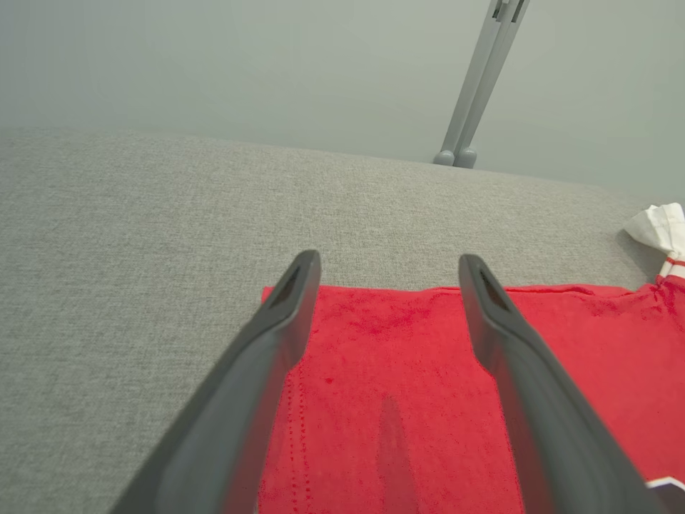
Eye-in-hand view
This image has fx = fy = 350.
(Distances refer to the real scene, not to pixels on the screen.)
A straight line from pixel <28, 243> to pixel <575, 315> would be 0.30 m long.
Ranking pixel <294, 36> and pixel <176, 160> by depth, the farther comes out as pixel <294, 36>.
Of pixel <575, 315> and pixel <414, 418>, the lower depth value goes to pixel <414, 418>.
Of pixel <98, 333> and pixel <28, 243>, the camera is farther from pixel <28, 243>.
